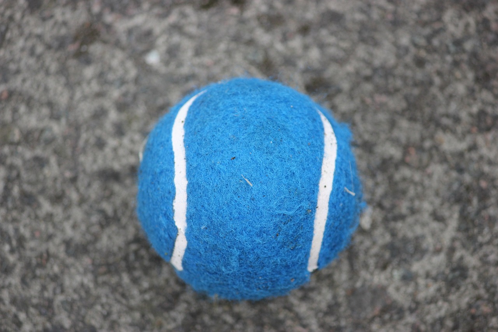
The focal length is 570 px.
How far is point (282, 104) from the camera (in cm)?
17.0
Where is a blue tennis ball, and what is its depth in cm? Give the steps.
Pixel: (249, 188)
Opposite edges: (137, 202), (356, 176)
Size in pixels = √((356 - 137)² + (202 - 176)²) = 221 px
Actual size ≈ 6.5 cm
Depth = focal length × actual size / size in pixels = 570 × 6.5 / 221 = 16.8 cm
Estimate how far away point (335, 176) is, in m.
0.169
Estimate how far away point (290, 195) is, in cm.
16.1
